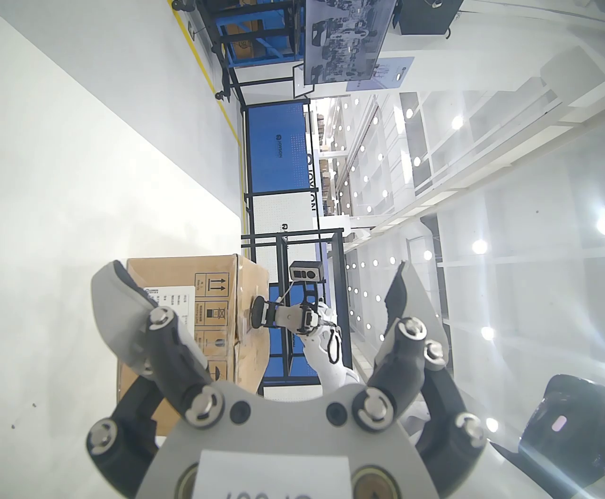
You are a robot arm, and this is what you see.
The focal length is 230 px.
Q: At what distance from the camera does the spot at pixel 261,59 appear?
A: About 268.3 centimeters.
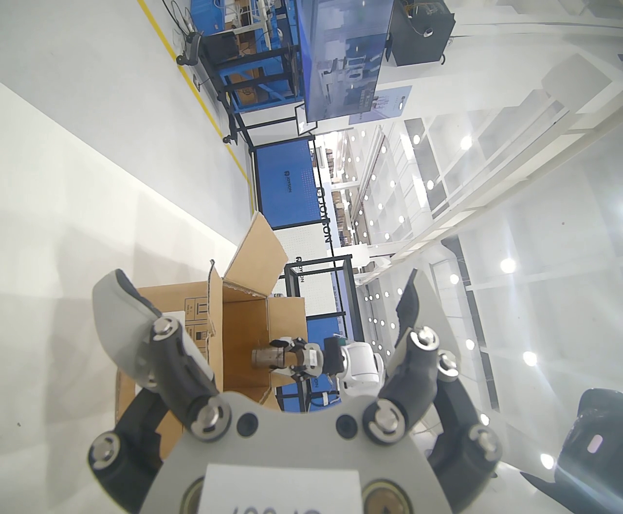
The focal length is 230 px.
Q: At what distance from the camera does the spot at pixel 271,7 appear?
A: About 209.1 centimeters.
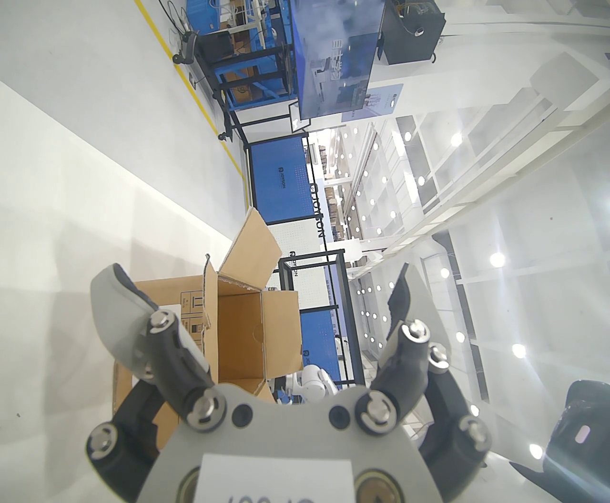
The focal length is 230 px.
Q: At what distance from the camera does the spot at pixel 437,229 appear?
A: About 539.1 centimeters.
